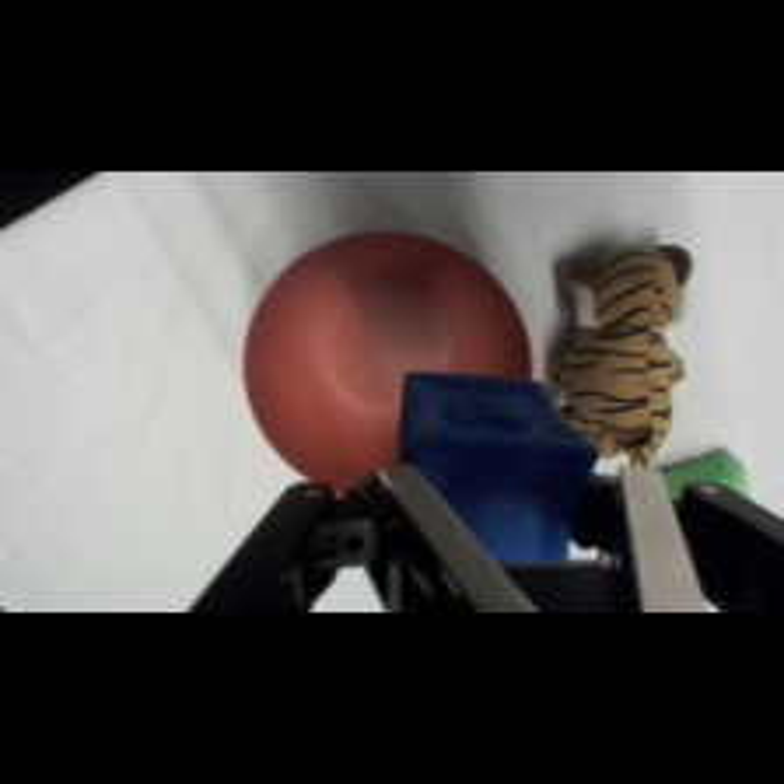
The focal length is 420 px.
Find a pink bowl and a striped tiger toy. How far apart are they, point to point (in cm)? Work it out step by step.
Pink bowl: pixel (358, 358), depth ≈ 30.9 cm
Striped tiger toy: pixel (624, 351), depth ≈ 24.1 cm
Offset across the image ≈ 15.7 cm
Depth offset = 30.9 - 24.1 = 6.8 cm
Straight-line distance = sqrt(offset across the image^2 + depth offset^2) = sqrt(15.7^2 + 6.8^2) = 17.1 cm
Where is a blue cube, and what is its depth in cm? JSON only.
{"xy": [495, 460], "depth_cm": 12.2}
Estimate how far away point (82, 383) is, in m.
0.32
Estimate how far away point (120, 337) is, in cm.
30.8
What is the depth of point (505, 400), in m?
0.14
